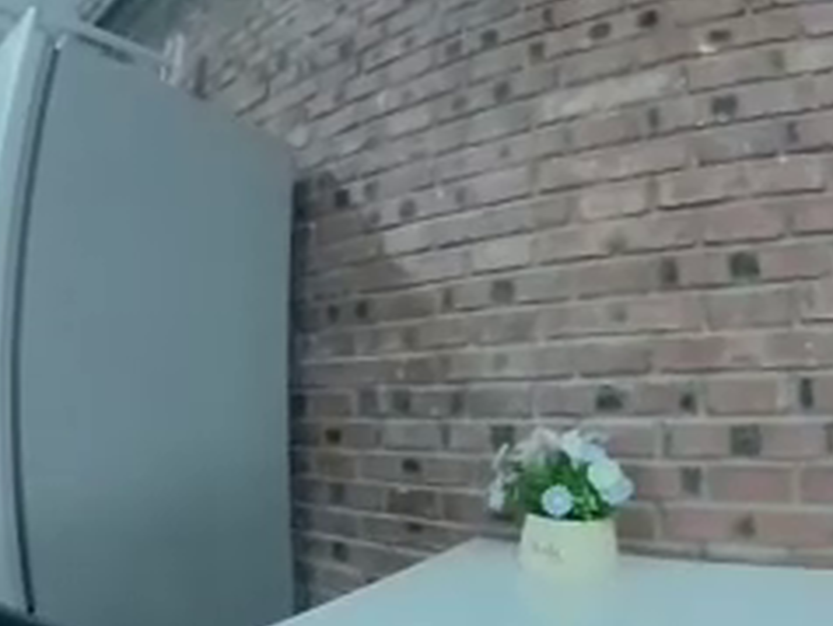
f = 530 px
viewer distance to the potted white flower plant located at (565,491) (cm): 60.5
